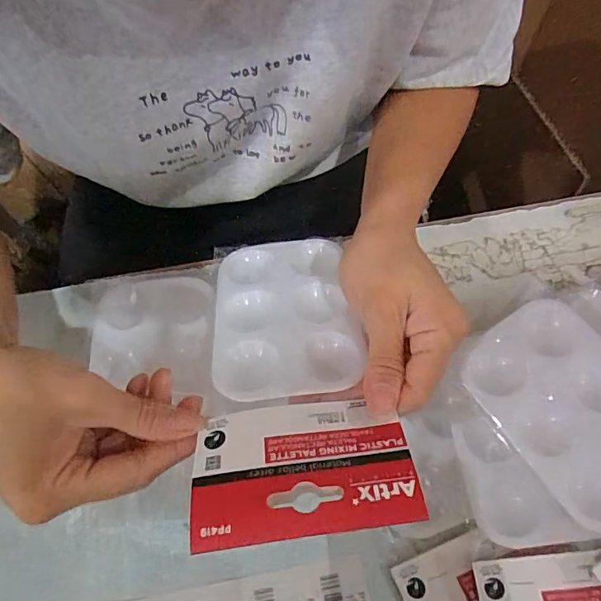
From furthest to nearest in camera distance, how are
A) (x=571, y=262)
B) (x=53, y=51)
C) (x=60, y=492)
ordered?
(x=571, y=262) → (x=53, y=51) → (x=60, y=492)

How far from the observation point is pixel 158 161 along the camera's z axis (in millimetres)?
311

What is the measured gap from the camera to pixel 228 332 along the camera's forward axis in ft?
0.888

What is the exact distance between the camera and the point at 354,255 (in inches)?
9.79

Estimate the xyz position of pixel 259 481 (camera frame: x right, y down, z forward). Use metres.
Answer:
(-0.018, 0.081, 0.205)

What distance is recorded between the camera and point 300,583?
0.914 feet

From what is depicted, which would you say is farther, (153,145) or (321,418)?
(153,145)

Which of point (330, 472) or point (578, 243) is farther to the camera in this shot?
point (578, 243)

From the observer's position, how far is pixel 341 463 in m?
0.212

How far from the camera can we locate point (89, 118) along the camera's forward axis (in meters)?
0.267

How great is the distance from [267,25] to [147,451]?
24.0 cm

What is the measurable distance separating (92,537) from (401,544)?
193 millimetres

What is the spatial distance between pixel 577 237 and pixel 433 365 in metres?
0.246

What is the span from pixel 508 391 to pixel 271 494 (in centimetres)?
16.2

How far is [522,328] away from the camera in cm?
29.0

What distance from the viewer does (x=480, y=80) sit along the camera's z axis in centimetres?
32.7

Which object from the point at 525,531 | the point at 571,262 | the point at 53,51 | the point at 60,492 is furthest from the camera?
the point at 571,262

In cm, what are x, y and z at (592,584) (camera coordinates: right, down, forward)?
(15.7, 15.3, 24.9)

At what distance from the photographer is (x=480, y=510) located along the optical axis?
271mm

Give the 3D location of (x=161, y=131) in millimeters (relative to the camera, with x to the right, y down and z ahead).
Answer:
(-87, -106, 289)

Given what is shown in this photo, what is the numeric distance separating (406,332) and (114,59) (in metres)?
0.219

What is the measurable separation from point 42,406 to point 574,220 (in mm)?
414

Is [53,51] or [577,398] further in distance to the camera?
[577,398]
